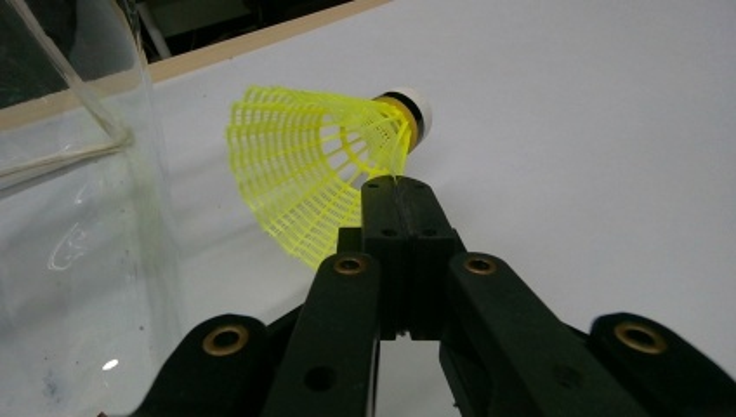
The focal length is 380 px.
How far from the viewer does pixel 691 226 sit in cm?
16.8

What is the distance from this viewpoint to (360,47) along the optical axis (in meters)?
0.315

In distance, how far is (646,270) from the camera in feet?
0.509

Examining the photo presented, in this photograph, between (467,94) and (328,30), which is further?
(328,30)

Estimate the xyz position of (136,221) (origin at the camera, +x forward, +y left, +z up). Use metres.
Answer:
(0.197, 0.122, -0.007)

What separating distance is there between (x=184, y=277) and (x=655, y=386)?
0.565ft

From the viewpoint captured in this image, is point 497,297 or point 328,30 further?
point 328,30

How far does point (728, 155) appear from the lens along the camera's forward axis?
19.6 centimetres

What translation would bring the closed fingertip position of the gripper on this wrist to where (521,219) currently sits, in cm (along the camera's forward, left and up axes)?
(6.4, -6.3, 0.2)

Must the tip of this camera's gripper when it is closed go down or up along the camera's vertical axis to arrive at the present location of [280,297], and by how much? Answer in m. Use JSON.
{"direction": "down", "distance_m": 0.030}

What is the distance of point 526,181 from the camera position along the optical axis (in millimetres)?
195

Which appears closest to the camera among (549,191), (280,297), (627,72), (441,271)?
(441,271)

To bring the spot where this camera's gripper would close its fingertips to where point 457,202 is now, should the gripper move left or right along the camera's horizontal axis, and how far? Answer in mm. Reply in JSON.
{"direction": "right", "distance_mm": 35}

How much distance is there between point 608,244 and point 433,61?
0.187 metres

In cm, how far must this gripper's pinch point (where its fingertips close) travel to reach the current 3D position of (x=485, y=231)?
7.6

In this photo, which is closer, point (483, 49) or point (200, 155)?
point (200, 155)

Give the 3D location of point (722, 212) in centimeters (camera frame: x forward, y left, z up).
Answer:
(17.1, -16.2, -0.2)

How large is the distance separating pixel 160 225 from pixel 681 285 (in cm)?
23.8

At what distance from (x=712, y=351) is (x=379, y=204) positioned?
134 mm

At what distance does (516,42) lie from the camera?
0.299 m

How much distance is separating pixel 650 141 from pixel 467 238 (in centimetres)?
12.8

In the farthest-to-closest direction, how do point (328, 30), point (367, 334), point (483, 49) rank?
point (328, 30) > point (483, 49) > point (367, 334)

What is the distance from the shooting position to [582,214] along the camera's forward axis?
0.581 feet

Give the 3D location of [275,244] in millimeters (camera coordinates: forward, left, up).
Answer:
(180, 45, -17)

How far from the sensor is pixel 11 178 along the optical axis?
0.229 m

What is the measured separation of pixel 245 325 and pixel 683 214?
20.0cm

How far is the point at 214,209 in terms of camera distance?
199 mm
